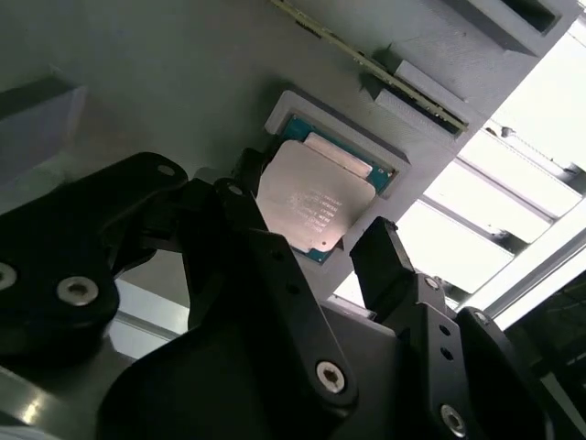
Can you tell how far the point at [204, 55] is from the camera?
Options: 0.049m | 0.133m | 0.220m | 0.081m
0.133m
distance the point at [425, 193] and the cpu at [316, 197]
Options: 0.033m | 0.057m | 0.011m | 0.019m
0.057m
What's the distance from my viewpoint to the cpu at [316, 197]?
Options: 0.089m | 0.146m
0.146m
